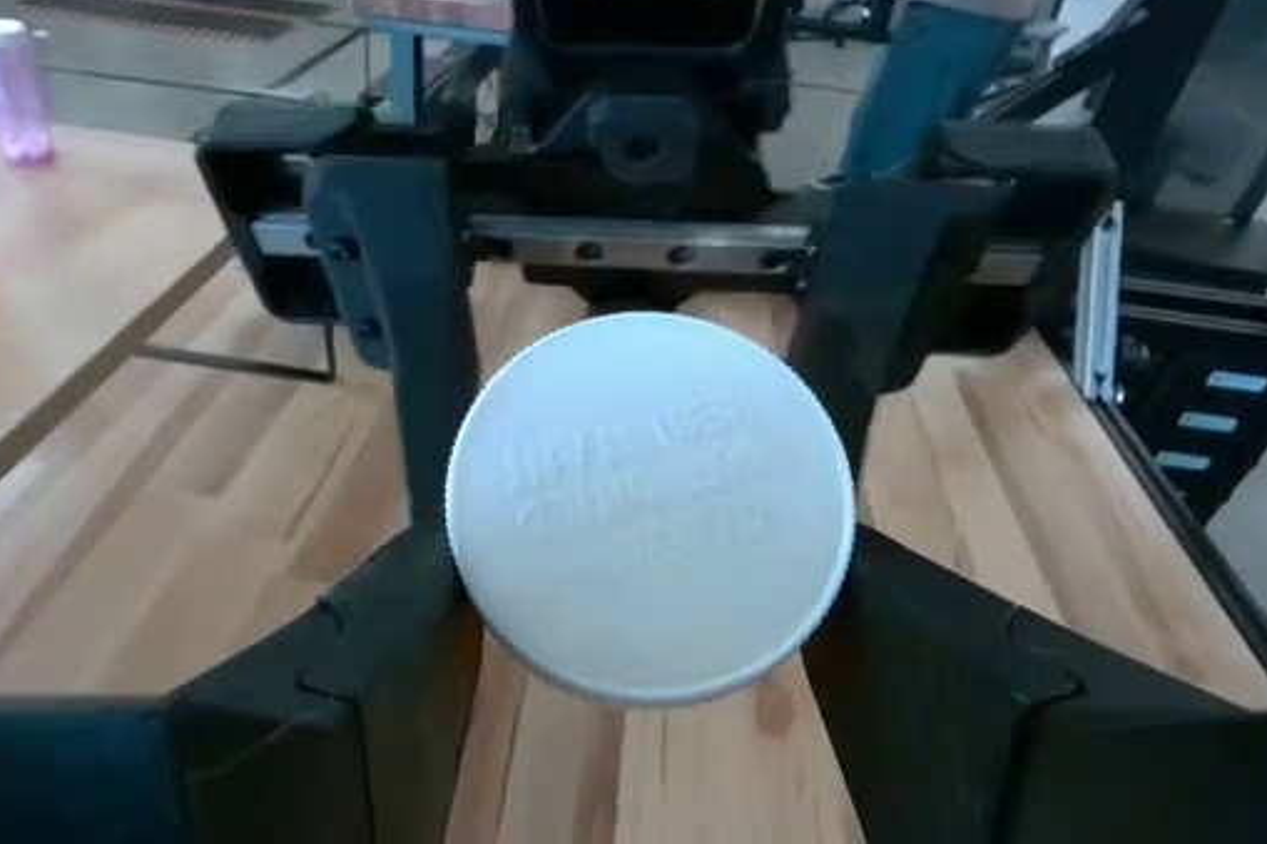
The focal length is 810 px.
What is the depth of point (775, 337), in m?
0.602
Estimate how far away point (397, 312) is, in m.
0.154
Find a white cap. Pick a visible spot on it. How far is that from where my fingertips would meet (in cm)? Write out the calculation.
Where the fingertips would meet: pixel (652, 543), depth ≈ 11.0 cm
White cap: pixel (653, 484), depth ≈ 8.8 cm
Ahead = object depth - fingertip depth = 8.8 - 11.0 = -2.2 cm
Right of the fingertips ≈ -0.2 cm
Down from the fingertips ≈ -1.0 cm
Distance = sqrt(ahead^2 + right^2 + down^2) = sqrt((-2.2)^2 + (-0.2)^2 + (-1.0)^2) = 2.4 cm
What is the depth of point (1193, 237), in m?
1.956
